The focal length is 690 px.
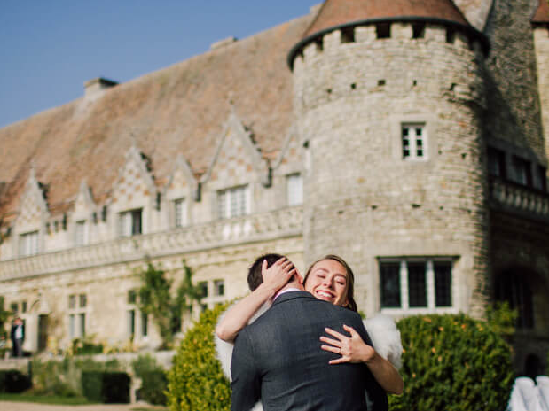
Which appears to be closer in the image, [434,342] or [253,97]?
[434,342]

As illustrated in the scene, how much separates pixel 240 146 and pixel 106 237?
20.5ft

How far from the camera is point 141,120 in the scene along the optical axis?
25.4 metres

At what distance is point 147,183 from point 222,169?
316 centimetres

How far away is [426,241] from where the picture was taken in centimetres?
1376

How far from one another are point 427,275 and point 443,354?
6.60 m

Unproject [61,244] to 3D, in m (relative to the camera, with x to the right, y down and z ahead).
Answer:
(-7.55, 1.40, 24.44)

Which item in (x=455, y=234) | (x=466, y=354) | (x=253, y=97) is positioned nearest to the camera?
(x=466, y=354)

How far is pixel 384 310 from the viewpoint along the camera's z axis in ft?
44.6

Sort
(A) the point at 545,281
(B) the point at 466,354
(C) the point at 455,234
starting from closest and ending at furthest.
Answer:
1. (B) the point at 466,354
2. (C) the point at 455,234
3. (A) the point at 545,281

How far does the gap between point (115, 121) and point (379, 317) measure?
80.2ft

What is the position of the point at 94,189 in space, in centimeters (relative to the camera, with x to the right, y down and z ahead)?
(-629, -57, 2409)

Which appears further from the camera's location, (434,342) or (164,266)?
(164,266)

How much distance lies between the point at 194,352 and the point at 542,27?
55.3 ft

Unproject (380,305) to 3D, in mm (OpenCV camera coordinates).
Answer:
(2097, 1983, 13641)

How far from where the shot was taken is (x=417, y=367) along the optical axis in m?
7.29

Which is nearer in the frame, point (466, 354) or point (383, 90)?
point (466, 354)

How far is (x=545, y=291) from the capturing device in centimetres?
1757

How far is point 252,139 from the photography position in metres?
19.9

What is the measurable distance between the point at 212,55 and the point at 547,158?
42.5 ft

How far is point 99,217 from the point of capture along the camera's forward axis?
2311 centimetres

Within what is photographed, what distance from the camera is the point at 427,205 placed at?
13951 mm

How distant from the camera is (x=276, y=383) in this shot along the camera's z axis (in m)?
2.89
